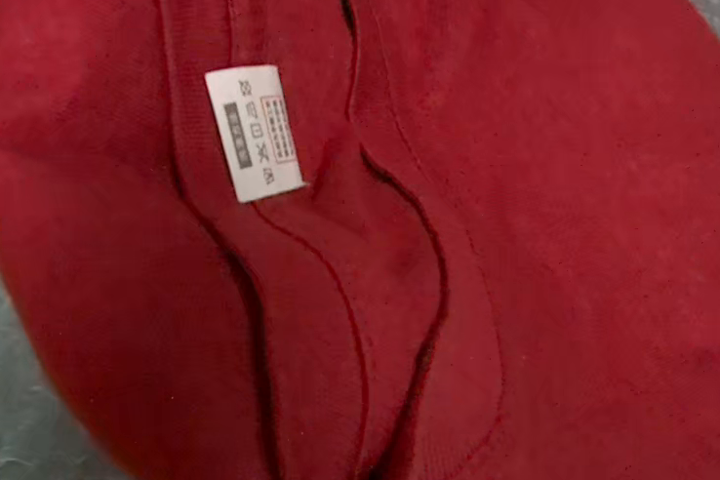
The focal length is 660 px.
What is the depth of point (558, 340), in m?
0.188
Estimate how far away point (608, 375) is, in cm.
18.5
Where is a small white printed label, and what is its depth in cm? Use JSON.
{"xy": [248, 97], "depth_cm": 18.8}
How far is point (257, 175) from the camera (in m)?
0.184
